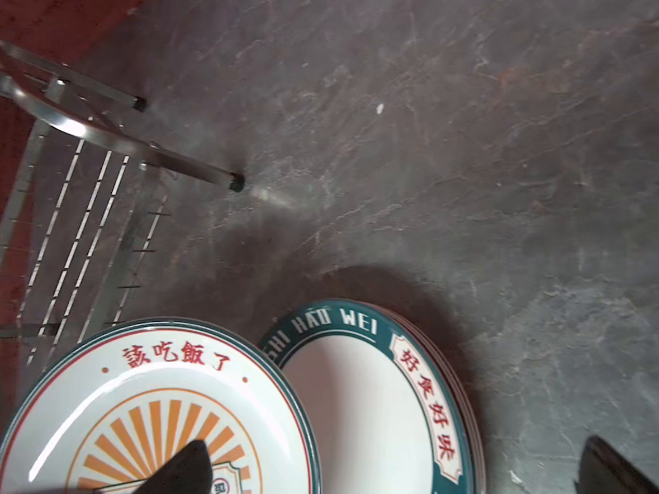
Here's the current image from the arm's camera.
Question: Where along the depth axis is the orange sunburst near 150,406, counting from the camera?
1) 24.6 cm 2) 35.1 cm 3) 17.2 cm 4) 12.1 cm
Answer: 1

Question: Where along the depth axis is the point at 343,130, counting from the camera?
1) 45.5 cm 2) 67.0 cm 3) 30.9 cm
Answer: 3

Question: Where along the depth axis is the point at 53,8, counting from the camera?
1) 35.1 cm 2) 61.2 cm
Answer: 2

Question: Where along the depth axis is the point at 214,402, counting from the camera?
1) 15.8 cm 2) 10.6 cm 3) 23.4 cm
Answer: 3

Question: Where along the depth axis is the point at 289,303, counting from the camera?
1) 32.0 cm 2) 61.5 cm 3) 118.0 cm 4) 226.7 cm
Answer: 1

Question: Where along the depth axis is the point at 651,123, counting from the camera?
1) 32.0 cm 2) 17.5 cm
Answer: 2

